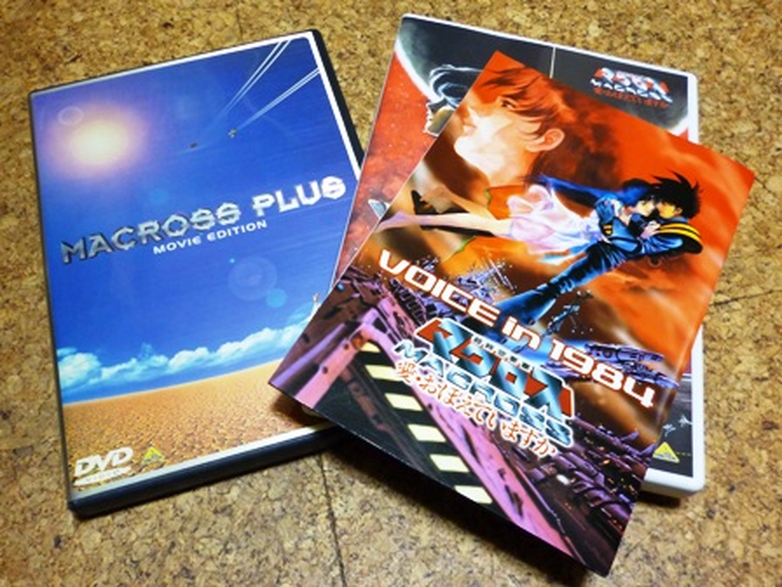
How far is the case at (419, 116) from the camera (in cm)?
25.8
